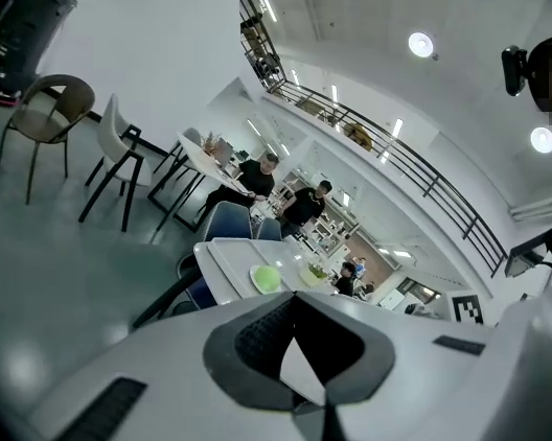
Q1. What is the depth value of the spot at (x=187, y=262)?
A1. The spot at (x=187, y=262) sits about 70.9 cm away.

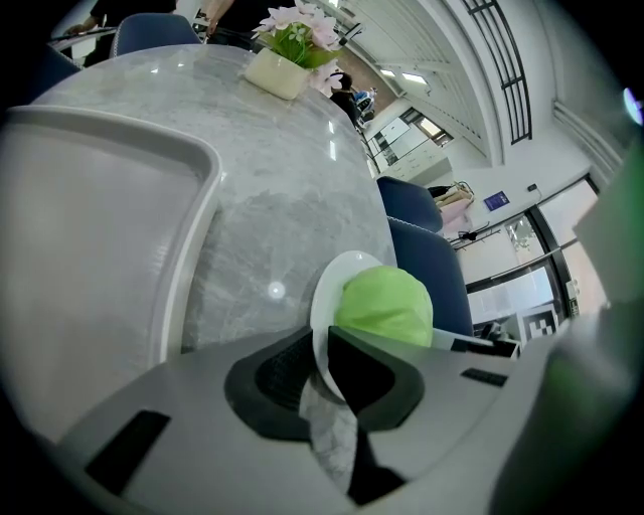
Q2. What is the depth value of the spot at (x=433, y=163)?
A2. The spot at (x=433, y=163) sits about 253.8 cm away.

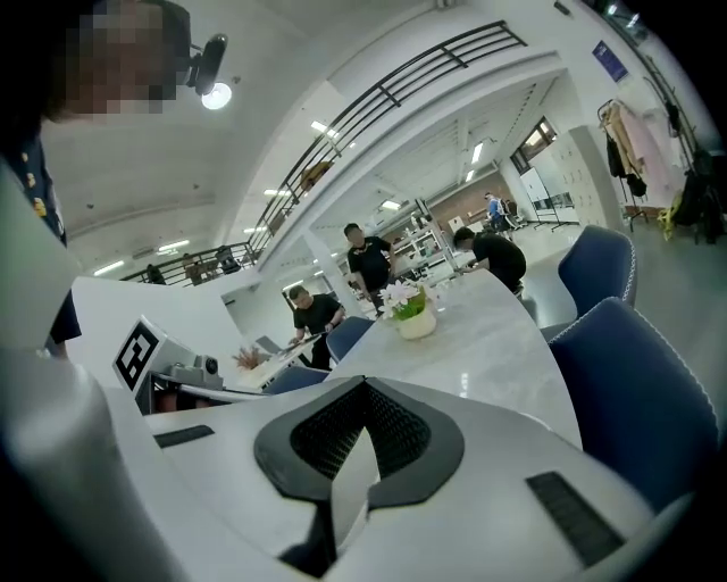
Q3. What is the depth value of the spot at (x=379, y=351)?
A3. The spot at (x=379, y=351) sits about 61.0 cm away.

